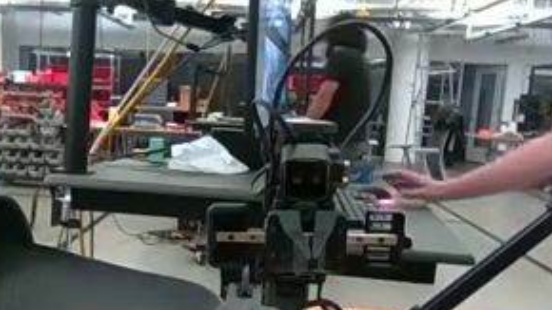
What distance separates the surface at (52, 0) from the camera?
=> In this image, the depth of the surface at (52, 0) is roughly 436.3 cm.
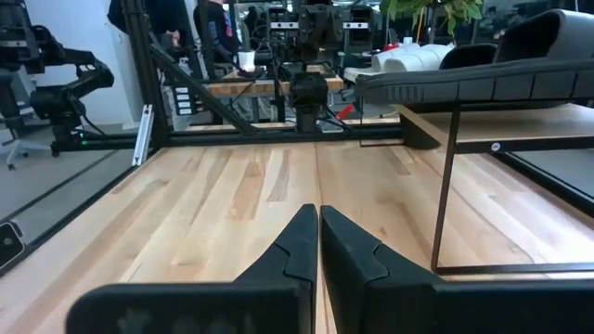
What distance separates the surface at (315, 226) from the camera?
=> In this image, the depth of the surface at (315, 226) is roughly 8.7 cm.
